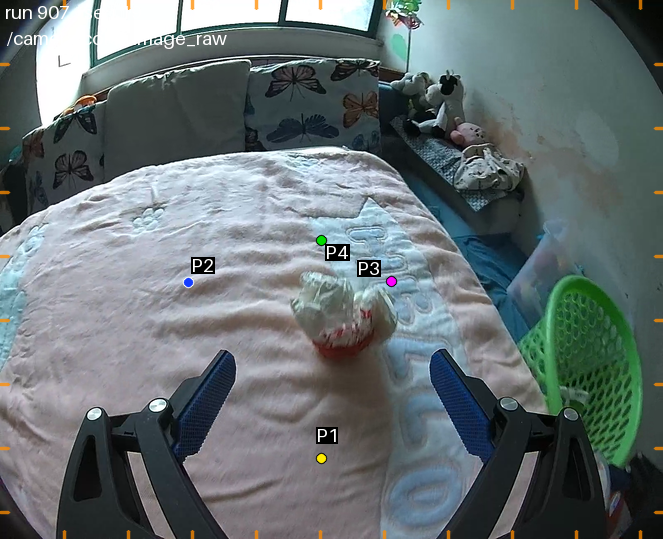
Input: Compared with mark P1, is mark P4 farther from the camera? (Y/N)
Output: Y
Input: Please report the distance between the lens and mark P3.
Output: around 0.220 meters
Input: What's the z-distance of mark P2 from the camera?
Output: around 0.185 meters
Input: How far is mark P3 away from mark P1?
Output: around 0.154 meters
